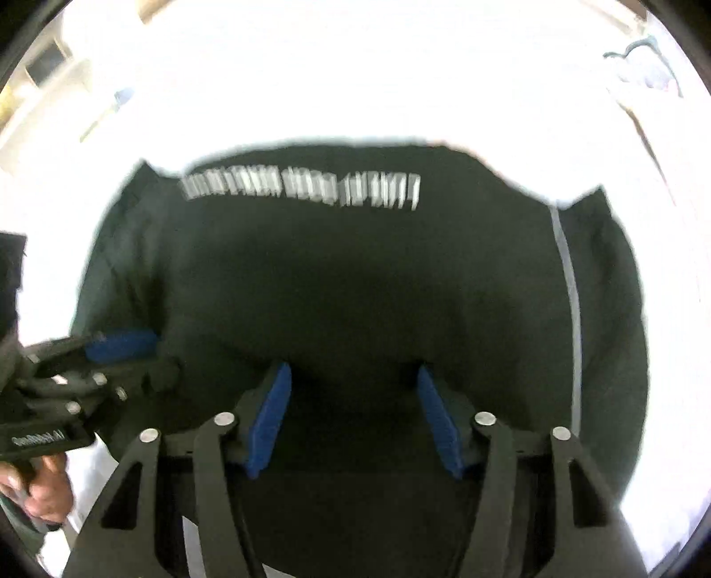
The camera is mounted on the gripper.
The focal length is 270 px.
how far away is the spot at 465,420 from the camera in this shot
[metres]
The spot at 465,420 appears at a camera distance of 0.082 m.
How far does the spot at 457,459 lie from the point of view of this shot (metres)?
The camera sees the spot at 457,459 at a depth of 0.067 m.
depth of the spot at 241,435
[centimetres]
The spot at 241,435 has a depth from the camera of 7.2 cm.
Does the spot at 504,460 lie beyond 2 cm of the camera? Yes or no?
yes
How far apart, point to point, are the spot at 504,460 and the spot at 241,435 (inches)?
The spot at 504,460 and the spot at 241,435 are 3.1 in apart.
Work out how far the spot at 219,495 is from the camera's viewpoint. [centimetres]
The spot at 219,495 has a depth from the camera of 4.9 cm.
